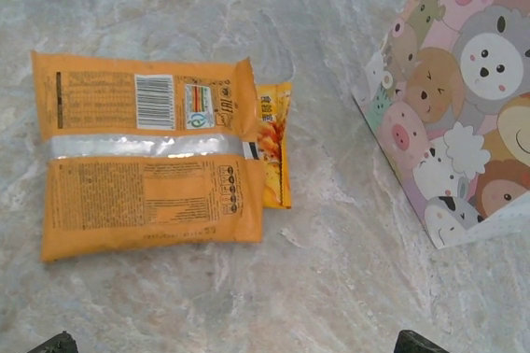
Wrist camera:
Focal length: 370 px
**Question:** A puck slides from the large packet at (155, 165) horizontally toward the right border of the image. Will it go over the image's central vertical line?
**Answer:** Yes.

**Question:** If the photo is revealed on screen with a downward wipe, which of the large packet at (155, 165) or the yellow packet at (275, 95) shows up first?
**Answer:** The yellow packet.

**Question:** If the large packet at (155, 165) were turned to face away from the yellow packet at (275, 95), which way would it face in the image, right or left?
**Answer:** Left.

